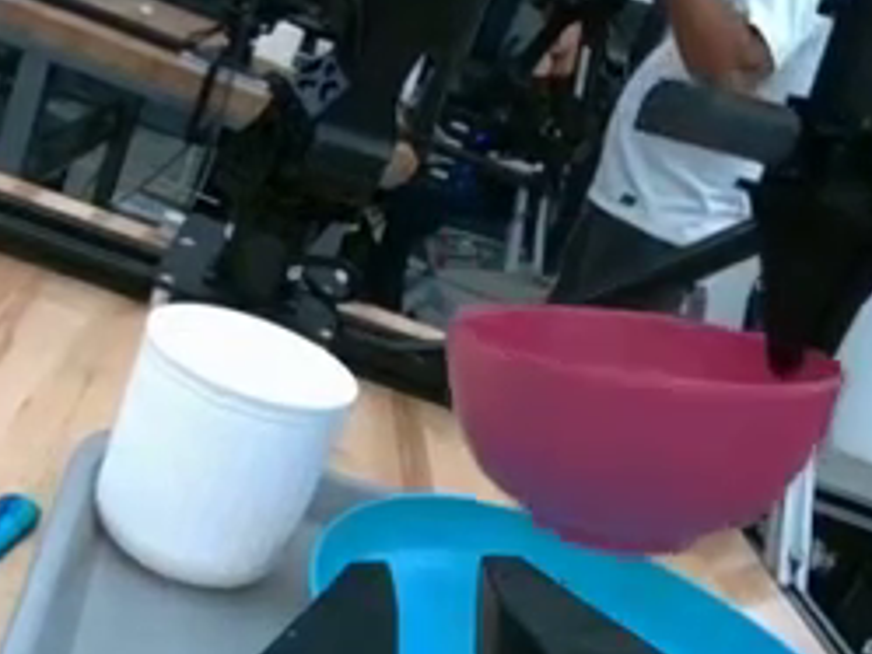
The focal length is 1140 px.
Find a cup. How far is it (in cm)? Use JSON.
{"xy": [239, 389], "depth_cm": 41.4}
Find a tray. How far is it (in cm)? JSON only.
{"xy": [131, 645], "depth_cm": 40.3}
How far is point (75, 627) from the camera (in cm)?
40.0
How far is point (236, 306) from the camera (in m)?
0.750
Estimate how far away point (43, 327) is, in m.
0.647
